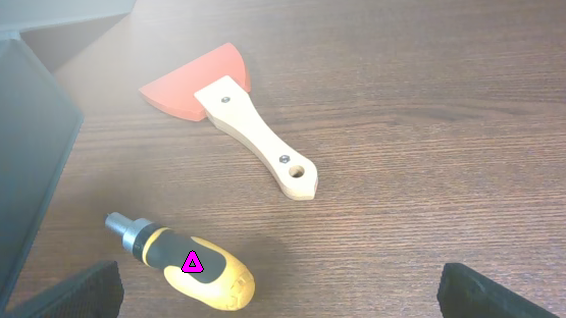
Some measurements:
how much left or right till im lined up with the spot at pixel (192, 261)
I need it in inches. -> 1.8 inches to the left
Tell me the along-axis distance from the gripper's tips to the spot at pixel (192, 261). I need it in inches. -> 2.5 inches
